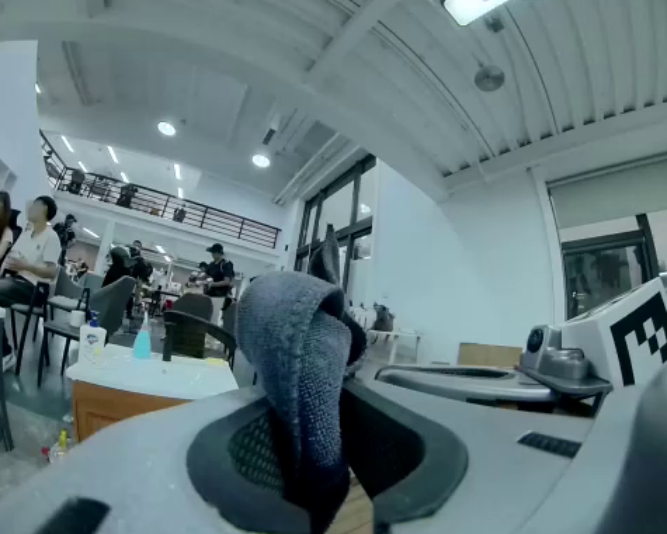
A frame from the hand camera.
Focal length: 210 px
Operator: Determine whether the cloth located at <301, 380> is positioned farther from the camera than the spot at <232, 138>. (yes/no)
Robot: no
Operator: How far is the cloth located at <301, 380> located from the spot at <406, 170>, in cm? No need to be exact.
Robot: 245 centimetres
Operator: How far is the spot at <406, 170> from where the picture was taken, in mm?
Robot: 2120 millimetres
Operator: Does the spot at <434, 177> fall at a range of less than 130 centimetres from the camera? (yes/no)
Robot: no
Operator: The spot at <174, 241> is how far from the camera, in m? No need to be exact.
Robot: 5.05 metres
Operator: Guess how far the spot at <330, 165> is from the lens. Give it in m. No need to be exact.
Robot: 4.91 metres
